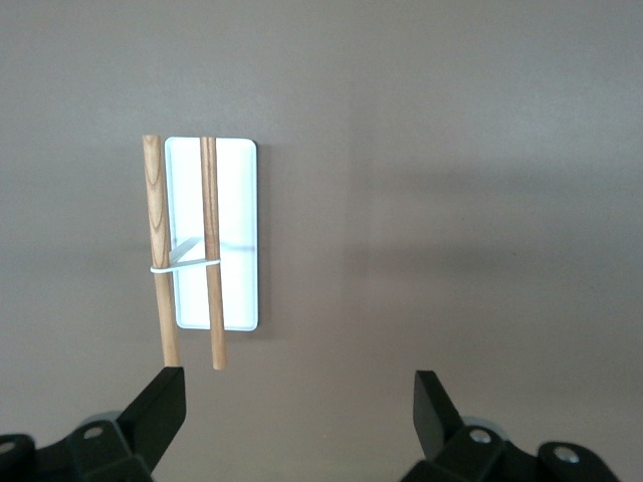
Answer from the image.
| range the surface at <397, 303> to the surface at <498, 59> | 307 mm |
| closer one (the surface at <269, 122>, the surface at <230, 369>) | The surface at <269, 122> |
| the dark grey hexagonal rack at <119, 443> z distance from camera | Not visible |
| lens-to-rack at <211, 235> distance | 378 mm |
